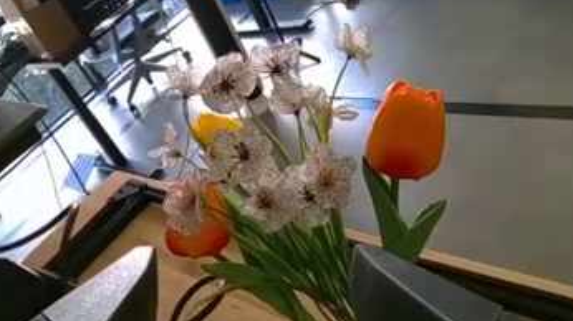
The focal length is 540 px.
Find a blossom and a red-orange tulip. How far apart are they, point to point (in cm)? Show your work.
Blossom: at (231, 81), depth ≈ 29.1 cm
Red-orange tulip: at (408, 128), depth ≈ 23.6 cm
Gap across the image ≈ 8.1 cm
Depth gap = 29.1 - 23.6 = 5.5 cm
Total distance = sqrt(gap across the image^2 + depth gap^2) = sqrt(8.1^2 + 5.5^2) = 9.8 cm
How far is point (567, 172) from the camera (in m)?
1.599
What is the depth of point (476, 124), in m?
1.946
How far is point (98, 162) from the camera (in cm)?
311.5
